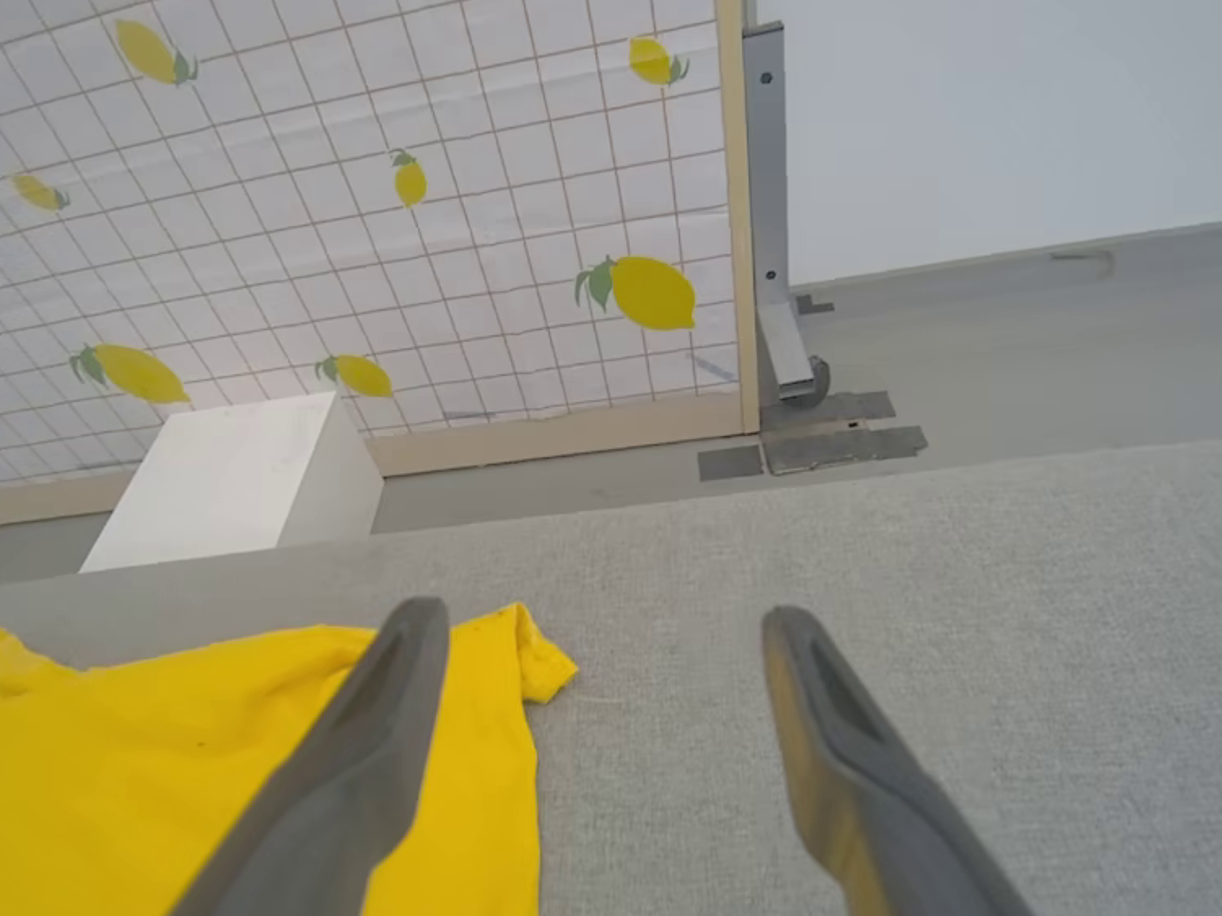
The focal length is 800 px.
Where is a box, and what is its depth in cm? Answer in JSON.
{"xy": [231, 482], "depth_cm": 84.0}
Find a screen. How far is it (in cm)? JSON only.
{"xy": [183, 213], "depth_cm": 76.4}
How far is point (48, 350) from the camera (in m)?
0.88
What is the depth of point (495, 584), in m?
0.38
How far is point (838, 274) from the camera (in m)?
0.98
